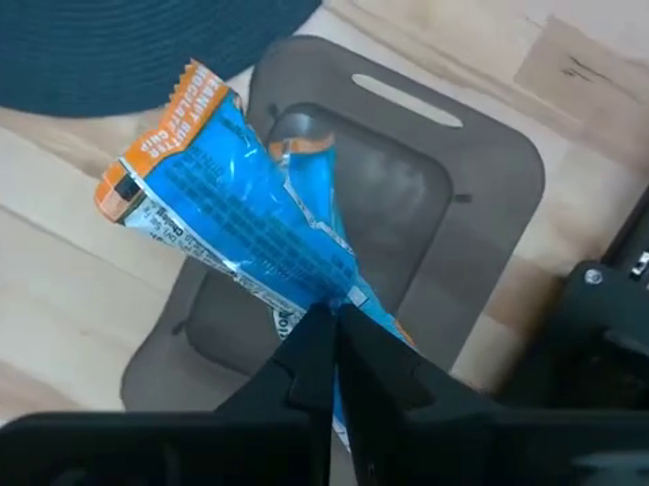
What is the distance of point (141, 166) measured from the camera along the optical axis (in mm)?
88

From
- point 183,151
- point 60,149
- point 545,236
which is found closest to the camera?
point 183,151

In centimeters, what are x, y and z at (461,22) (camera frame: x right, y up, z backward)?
(8.2, 13.3, -27.1)

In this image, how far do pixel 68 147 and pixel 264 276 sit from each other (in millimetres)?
226

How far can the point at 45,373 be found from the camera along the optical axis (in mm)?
276

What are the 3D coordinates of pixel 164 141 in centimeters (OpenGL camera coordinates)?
(-3.3, 2.1, -8.9)

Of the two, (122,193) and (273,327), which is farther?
(273,327)

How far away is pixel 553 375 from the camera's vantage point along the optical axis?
0.266 meters

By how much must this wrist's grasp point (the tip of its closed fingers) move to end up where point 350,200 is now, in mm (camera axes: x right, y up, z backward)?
(14, 46, -166)

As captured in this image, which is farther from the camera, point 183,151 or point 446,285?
point 446,285

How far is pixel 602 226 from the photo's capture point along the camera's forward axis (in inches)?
11.47

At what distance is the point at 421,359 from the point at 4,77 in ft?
0.990

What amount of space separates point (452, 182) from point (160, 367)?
0.729ft

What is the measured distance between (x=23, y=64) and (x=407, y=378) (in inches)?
11.77

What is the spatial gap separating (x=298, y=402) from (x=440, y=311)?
241 mm

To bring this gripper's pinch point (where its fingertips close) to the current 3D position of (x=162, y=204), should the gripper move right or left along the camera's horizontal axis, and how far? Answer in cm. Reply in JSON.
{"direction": "left", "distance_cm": 3.6}

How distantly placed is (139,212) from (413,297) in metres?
0.218

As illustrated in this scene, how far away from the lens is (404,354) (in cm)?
7.8

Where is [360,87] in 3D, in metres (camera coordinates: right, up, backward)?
(0.021, 0.095, -0.270)

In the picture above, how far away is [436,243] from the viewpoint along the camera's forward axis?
283 mm

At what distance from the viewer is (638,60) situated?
28.1cm

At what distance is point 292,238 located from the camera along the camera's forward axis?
100 millimetres

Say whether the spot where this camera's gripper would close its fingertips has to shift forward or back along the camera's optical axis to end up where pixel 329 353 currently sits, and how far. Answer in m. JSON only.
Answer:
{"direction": "back", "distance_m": 0.032}

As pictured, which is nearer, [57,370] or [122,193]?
[122,193]

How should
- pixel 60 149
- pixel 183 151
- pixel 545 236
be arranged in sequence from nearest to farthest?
1. pixel 183 151
2. pixel 60 149
3. pixel 545 236

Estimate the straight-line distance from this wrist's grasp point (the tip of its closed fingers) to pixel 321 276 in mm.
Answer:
13

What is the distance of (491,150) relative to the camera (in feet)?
0.918
